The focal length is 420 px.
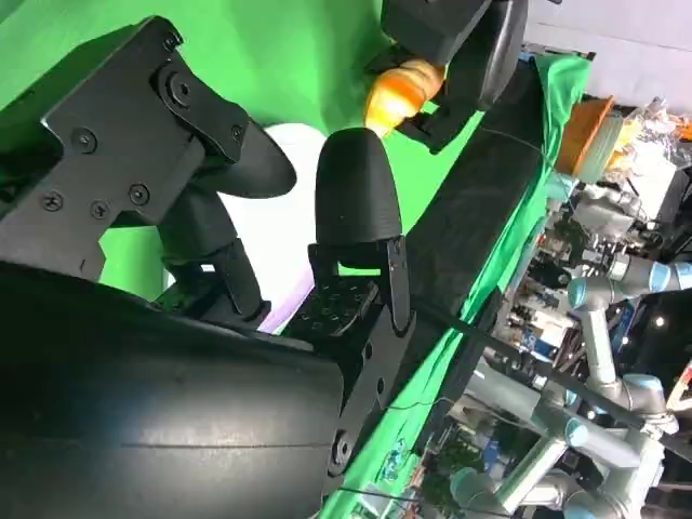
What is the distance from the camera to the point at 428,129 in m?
0.37

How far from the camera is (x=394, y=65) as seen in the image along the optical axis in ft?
1.14

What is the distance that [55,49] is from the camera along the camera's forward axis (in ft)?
0.62

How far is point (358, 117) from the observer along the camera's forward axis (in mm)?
403

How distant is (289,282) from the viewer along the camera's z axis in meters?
0.40

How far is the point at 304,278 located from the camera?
41.8cm
